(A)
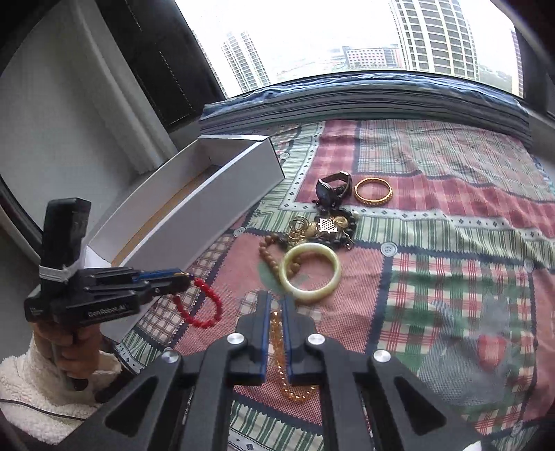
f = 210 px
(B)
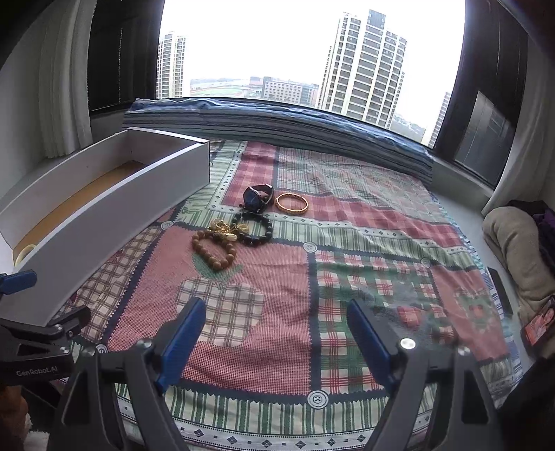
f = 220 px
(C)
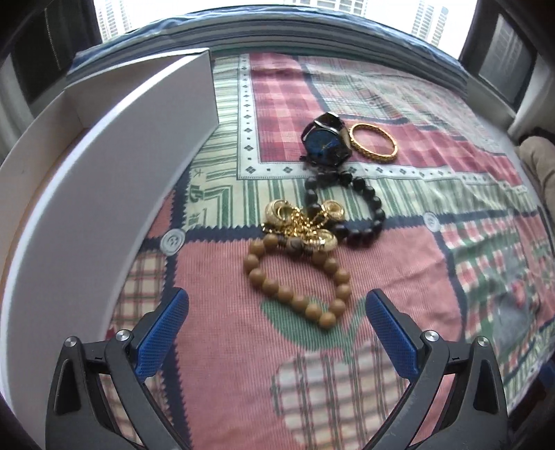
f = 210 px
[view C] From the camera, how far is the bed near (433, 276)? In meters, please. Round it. Around 0.15 metres
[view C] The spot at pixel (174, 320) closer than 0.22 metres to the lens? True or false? True
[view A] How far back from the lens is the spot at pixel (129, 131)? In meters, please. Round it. Around 0.75 metres
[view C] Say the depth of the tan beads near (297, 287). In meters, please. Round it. Around 0.15 metres
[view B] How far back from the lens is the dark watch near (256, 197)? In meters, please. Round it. Around 0.38 metres
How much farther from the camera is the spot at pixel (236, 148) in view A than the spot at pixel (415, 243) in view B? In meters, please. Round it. 0.06 metres
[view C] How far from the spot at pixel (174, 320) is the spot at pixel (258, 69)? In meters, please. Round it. Around 0.38 metres
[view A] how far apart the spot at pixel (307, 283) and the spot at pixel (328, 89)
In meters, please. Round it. Around 0.53 metres
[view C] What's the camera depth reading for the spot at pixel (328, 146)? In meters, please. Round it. Around 0.18 metres
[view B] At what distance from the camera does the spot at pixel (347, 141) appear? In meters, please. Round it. Around 0.64 metres
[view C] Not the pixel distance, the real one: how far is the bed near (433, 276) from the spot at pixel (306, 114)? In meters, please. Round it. Around 0.23 metres
